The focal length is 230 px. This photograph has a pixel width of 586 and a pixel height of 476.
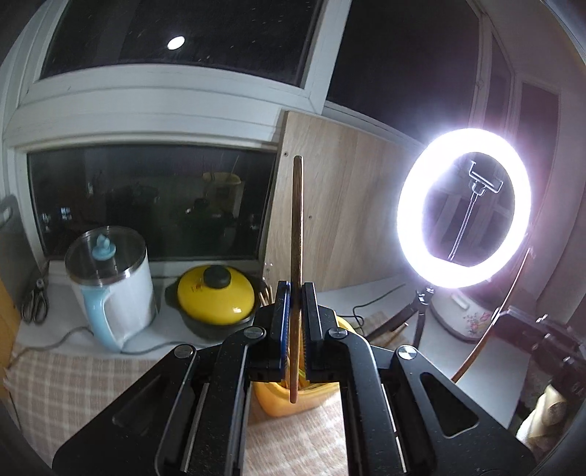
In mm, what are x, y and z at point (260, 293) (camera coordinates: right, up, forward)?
(-64, -122, 428)

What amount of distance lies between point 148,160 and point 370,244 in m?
0.59

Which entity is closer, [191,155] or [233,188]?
[191,155]

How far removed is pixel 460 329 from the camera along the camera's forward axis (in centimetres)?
46.4

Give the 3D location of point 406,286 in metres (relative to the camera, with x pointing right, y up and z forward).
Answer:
(0.392, -0.191, 0.703)

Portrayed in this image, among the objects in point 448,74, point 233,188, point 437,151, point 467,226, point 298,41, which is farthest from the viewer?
point 448,74

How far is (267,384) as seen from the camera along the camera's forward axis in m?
0.20

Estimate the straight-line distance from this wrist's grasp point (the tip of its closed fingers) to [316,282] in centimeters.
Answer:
45.5

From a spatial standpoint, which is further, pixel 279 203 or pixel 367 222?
pixel 367 222

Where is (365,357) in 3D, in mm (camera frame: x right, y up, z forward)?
(24, -42, 65)

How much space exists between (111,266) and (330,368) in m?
0.36

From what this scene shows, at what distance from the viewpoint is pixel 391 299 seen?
2.026 feet

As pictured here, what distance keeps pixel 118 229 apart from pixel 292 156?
1.227 feet

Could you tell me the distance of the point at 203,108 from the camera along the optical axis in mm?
326

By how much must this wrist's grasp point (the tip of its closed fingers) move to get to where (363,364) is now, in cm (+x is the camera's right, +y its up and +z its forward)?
(2.3, -0.8, -6.9)

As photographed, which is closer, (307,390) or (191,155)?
(307,390)

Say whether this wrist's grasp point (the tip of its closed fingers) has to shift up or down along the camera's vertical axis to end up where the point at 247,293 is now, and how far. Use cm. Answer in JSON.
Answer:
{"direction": "down", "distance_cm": 7.9}

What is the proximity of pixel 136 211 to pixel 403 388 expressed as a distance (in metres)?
0.54

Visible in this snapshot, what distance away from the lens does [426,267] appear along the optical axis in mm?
316

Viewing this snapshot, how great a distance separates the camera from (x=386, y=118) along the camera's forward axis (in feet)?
1.80

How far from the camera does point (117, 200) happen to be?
38.0 centimetres

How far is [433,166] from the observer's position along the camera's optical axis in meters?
0.25

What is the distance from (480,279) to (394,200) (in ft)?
1.13

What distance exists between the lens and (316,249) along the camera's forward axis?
525mm

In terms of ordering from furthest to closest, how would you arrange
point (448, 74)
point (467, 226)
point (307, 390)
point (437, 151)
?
point (448, 74) > point (467, 226) > point (437, 151) > point (307, 390)

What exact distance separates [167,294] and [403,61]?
2.749 ft

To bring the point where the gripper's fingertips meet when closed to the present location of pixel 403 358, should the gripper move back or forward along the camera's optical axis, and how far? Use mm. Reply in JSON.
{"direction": "back", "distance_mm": 70}
